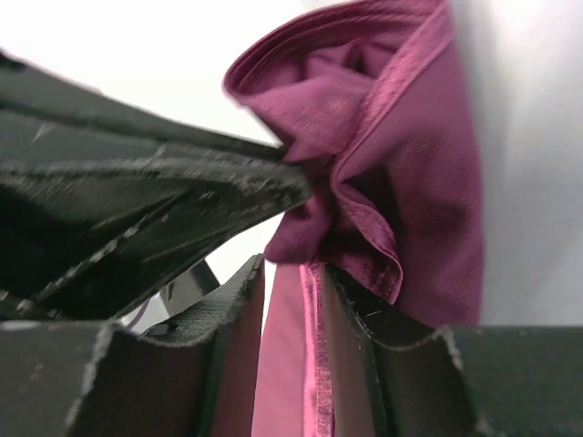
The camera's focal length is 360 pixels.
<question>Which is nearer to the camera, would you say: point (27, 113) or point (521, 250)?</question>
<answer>point (27, 113)</answer>
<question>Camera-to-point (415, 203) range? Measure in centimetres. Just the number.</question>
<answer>10.7</answer>
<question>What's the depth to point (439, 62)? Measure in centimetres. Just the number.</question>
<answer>9.1</answer>
